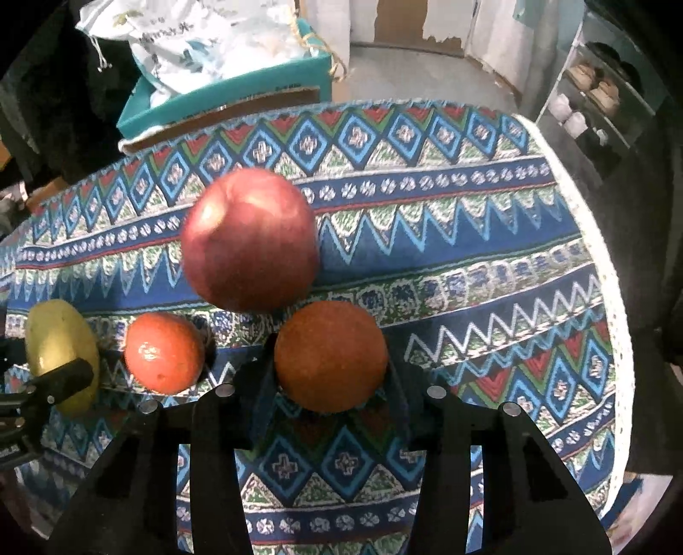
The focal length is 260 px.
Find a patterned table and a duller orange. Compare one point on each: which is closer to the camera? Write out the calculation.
Patterned table: at (470, 264), depth ≈ 15.1 cm
Duller orange: at (331, 357), depth ≈ 8.7 cm
Depths: 8.7 < 15.1
Closer: duller orange
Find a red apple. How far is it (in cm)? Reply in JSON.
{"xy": [250, 238], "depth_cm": 9.8}
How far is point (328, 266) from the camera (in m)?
0.159
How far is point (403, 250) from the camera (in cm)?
15.9
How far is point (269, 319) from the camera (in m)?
0.149
